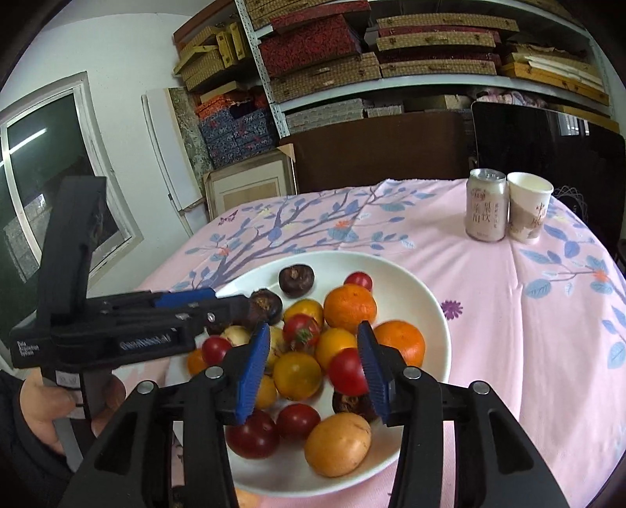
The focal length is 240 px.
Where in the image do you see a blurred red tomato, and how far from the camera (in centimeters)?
(346, 371), 13.0 centimeters

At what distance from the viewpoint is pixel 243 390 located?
7.2 cm

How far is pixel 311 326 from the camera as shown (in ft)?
0.57

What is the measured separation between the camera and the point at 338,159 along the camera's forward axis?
1055 mm

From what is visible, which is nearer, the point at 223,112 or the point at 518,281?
the point at 518,281

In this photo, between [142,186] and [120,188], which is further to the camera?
[142,186]

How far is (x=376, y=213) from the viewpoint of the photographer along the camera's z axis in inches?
16.13

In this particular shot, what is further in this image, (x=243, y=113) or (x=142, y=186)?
(x=243, y=113)

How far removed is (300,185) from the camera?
3.891 ft

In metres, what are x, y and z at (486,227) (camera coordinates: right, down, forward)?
(0.230, -0.052, 0.260)

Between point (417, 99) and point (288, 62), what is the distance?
0.61 metres

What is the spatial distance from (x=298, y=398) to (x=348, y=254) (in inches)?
6.62

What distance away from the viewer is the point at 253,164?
1.21m

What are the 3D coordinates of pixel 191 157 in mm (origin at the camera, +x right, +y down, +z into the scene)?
(-799, -709, 1308)

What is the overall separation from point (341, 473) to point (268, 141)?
1421 millimetres

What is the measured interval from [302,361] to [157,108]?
63.42 inches

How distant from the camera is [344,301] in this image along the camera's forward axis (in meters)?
0.20

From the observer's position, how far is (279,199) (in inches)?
24.37
